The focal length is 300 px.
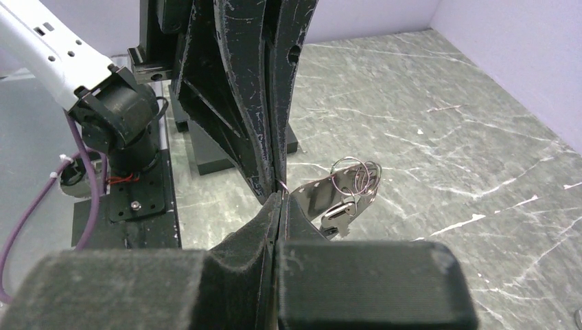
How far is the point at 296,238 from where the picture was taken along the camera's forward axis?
8.7 cm

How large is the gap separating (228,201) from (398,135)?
0.321 meters

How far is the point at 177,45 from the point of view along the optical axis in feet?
0.480

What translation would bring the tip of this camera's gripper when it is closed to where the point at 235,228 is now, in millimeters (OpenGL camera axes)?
(-77, -69, -254)

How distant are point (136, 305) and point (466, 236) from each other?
480 mm

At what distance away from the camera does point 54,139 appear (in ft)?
1.529

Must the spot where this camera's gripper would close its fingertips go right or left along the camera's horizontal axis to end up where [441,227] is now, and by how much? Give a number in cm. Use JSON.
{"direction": "right", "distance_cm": 21.6}

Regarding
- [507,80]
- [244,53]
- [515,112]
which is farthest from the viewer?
[507,80]

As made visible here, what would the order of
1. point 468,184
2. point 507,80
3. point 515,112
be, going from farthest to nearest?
point 507,80
point 515,112
point 468,184

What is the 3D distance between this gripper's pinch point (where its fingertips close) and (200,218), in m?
0.293

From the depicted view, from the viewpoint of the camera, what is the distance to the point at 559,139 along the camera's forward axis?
567 mm

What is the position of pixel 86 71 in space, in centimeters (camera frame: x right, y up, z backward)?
(-22.8, 10.0, -32.1)

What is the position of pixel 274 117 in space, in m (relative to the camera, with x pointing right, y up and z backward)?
(-0.011, 0.023, -0.147)

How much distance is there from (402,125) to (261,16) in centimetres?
48.6

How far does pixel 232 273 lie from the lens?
4.3cm

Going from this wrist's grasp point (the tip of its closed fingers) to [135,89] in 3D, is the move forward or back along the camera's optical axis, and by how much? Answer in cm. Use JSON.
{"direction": "forward", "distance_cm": 20.5}

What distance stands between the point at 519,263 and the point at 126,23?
2.636ft

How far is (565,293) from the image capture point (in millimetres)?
384

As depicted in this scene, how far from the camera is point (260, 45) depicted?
0.411 ft

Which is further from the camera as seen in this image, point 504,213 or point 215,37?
point 504,213

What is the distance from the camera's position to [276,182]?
0.161 m

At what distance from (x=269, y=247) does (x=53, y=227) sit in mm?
431

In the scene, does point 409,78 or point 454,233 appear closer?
point 454,233

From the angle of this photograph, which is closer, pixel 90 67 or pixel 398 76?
pixel 90 67

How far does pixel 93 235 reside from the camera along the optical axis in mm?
376

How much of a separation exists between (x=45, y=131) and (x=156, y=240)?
286 mm

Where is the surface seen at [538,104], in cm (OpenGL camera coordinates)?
(49.3, 12.1, -59.9)
